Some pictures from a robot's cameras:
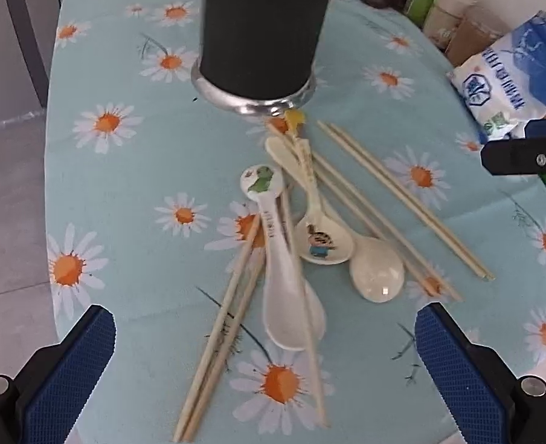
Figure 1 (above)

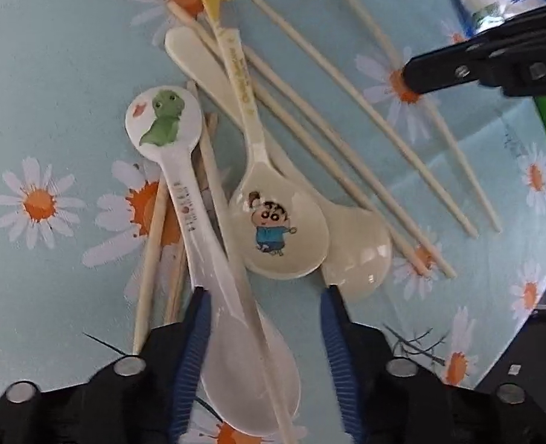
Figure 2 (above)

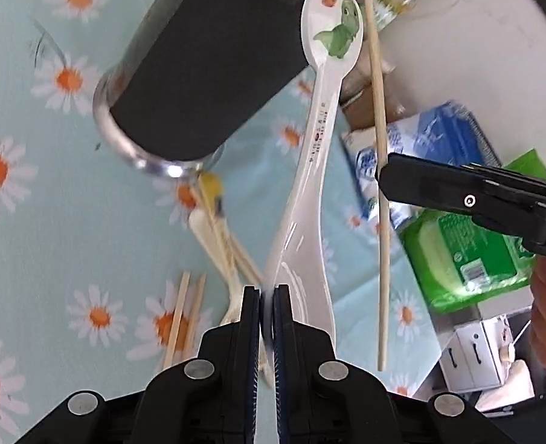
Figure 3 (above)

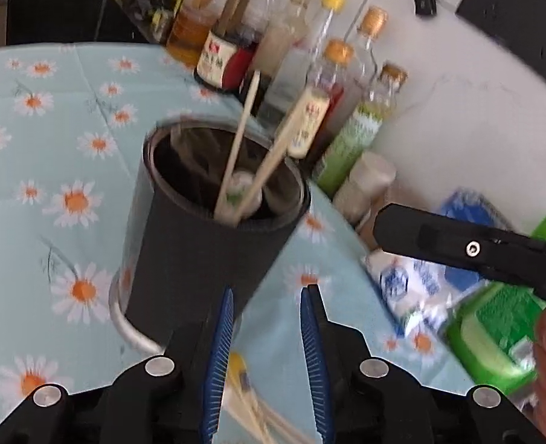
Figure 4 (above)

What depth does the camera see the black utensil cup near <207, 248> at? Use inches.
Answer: 7.8
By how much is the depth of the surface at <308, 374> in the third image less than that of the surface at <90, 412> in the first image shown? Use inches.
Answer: 4.0
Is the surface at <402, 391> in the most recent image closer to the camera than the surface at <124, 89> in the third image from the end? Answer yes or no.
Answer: Yes.
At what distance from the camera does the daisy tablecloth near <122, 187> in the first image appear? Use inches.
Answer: 10.4
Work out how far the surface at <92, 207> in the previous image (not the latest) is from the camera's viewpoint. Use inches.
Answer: 9.1
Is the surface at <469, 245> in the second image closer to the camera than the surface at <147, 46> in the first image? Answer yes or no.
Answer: Yes.
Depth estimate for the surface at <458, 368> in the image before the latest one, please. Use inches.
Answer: 69.1
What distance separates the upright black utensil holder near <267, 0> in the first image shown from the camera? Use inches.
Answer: 9.1
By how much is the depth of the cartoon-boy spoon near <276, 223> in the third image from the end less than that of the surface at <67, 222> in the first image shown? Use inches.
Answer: 3.2
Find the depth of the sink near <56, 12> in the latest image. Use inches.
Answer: 30.9
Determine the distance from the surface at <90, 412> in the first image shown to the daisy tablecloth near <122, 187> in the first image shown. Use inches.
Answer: 6.4
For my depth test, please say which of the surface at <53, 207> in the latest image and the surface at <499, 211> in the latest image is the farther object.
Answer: surface at <499, 211> in the latest image
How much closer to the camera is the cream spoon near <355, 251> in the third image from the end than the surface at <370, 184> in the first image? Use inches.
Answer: 5.2
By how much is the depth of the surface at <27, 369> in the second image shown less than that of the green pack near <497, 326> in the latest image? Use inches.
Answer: 10.3
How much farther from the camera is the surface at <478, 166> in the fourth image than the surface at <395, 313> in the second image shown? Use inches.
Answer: 9.1
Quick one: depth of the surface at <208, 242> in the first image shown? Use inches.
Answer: 10.0
